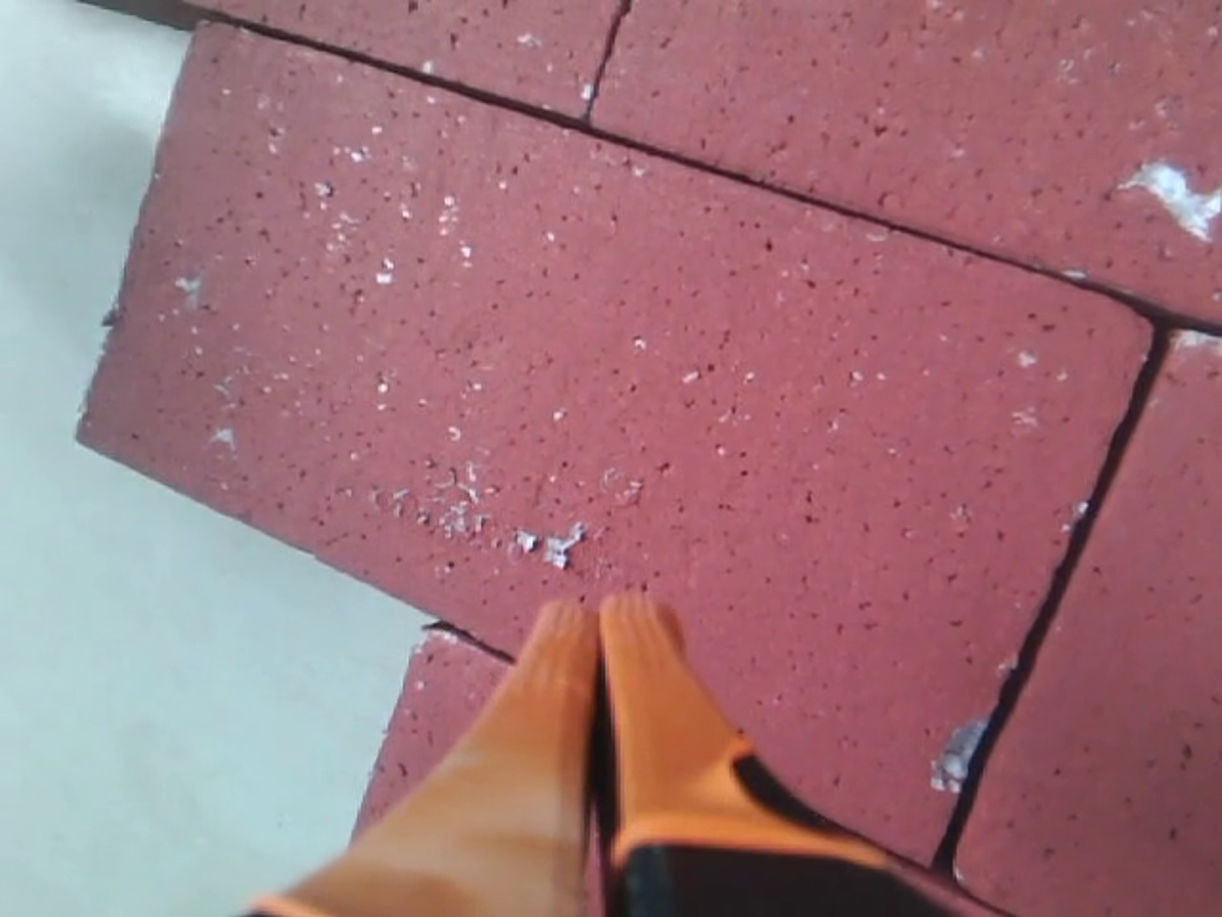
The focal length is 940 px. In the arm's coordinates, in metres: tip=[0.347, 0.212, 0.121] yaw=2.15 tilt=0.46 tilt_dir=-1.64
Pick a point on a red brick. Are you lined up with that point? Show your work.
Red brick: pixel (1096, 816)
Where the gripper would land: (749, 537)
Offset right in the picture: about 0.069 m
Offset up in the picture: about -0.046 m
Picture right, in the arm's axes = (cos(yaw), sin(yaw)) = (cos(2.15), sin(2.15)) = (-0.547, 0.837)
Picture up, in the arm's axes = (-sin(yaw), cos(yaw)) = (-0.837, -0.547)
Move = offset right * picture right + offset up * picture up = 0.069 * (-0.547, 0.837) + (-0.046) * (-0.837, -0.547) = (0.001, 0.083) m
New position = tip + move = (0.347, 0.212) + (0.001, 0.083) = (0.348, 0.295) m
Length of the move = sqrt(0.001^2 + 0.083^2) = 0.083 m
Lined up (within 0.02 m)? 0.083 >= 0.02, so no
